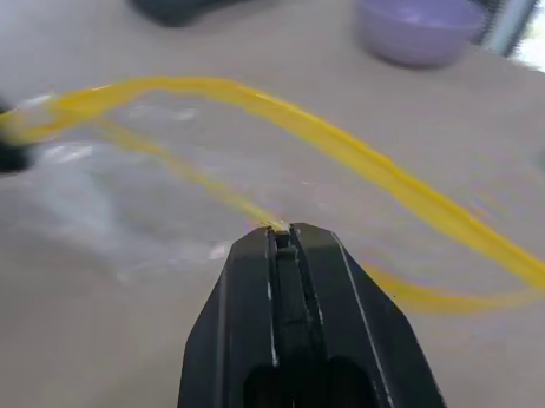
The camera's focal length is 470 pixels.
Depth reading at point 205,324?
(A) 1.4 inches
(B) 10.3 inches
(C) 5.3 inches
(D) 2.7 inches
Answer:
(D) 2.7 inches
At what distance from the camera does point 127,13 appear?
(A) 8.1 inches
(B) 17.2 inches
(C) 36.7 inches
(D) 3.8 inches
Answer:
(B) 17.2 inches
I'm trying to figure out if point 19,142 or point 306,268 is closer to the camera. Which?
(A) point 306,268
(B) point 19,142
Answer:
(A) point 306,268
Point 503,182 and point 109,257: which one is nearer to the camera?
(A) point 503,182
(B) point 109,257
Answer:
(B) point 109,257
